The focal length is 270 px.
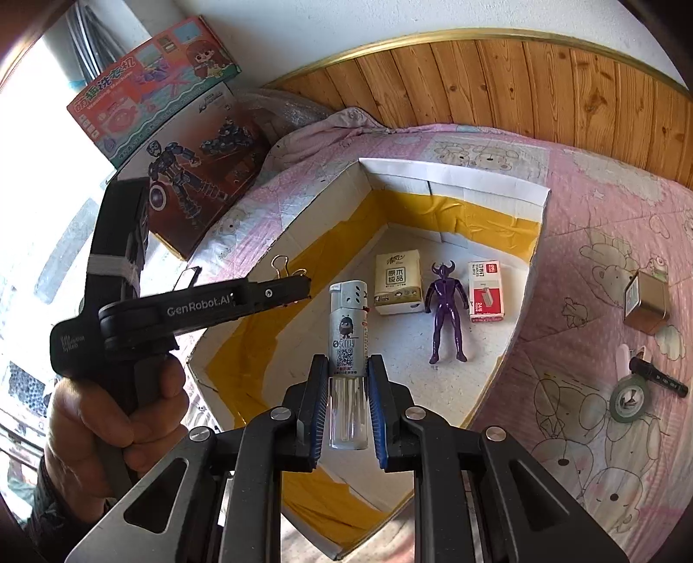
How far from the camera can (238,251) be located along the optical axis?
0.528 meters

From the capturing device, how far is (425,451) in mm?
63

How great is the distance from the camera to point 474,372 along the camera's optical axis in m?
0.229

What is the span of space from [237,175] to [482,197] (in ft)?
2.293

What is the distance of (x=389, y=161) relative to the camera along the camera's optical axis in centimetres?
26.6

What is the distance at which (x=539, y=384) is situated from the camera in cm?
19.4

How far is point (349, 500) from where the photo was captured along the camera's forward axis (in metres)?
0.177

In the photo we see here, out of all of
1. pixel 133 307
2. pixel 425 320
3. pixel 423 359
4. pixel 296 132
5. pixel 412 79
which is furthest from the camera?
pixel 296 132

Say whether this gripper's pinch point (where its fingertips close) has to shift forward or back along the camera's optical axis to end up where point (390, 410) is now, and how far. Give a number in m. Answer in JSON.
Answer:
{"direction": "back", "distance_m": 0.047}

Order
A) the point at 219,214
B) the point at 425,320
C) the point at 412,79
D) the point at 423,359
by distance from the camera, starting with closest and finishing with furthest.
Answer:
the point at 423,359, the point at 425,320, the point at 412,79, the point at 219,214

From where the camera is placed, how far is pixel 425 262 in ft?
1.059

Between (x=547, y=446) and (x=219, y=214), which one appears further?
(x=219, y=214)

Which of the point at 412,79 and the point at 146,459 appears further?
the point at 412,79

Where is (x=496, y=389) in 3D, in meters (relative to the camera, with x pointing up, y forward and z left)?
(-0.091, 0.213, -0.142)

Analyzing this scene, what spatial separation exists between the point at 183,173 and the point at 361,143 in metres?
0.474

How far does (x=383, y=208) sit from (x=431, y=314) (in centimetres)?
15.8

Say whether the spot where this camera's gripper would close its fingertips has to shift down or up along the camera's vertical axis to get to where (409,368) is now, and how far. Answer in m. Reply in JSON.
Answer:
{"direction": "down", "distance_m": 0.040}

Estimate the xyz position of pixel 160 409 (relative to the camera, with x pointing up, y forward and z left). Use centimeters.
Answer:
(-6.9, 11.9, 11.0)

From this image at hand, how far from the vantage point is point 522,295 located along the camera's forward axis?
0.242 metres

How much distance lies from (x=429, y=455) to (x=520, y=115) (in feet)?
1.929

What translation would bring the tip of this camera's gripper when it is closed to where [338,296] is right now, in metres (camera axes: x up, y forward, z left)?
(0.035, 0.002, 0.005)

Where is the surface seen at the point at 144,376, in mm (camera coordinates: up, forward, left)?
(-48, 115, 116)

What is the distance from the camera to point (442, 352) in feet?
0.838

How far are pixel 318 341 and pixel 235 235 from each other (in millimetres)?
387

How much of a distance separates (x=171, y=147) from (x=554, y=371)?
0.861 m

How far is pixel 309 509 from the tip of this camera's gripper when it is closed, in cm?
10.8

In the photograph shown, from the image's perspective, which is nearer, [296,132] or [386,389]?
[386,389]
